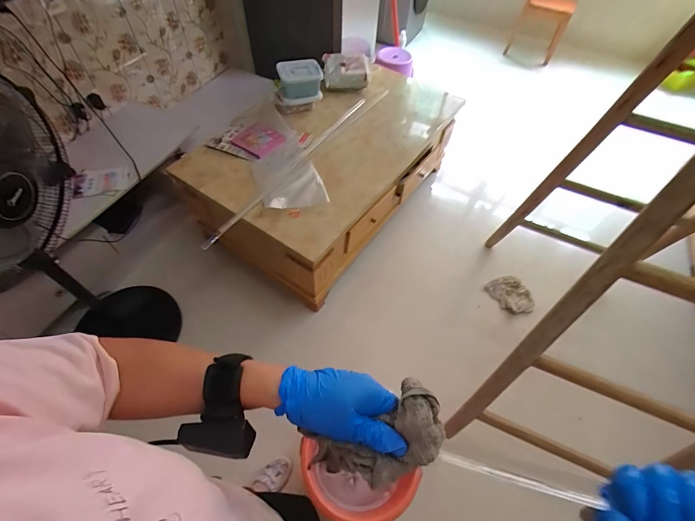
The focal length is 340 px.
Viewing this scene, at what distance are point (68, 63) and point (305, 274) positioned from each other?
119.2 centimetres

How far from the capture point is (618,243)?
63.0 cm

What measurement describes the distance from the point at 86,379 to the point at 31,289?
1220 mm

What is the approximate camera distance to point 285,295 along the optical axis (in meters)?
1.573

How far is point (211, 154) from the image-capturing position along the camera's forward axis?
1428 millimetres

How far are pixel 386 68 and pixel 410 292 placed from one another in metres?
1.318

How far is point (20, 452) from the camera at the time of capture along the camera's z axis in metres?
0.189

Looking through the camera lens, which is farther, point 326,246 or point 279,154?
point 279,154

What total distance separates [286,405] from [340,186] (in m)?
1.090

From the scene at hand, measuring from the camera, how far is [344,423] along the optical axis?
0.348 m

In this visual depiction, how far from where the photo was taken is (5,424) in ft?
0.649

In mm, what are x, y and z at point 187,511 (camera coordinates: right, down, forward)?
(-108, 170, 230)

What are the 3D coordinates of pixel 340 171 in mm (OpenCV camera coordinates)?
(-28, -365, 1396)

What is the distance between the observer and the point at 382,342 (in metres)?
1.709

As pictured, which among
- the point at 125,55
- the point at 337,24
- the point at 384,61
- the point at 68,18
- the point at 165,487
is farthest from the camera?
the point at 384,61

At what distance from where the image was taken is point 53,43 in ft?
3.934

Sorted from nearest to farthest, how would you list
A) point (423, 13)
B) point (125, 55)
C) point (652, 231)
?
point (652, 231), point (125, 55), point (423, 13)

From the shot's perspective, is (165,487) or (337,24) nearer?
(165,487)

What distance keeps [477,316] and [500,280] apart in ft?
0.697

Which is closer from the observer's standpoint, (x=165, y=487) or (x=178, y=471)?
(x=165, y=487)

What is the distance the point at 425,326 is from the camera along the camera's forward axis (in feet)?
5.666

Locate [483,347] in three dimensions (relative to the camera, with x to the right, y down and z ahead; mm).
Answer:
(633, 406, 1582)

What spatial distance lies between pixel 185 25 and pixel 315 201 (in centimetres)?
107.3
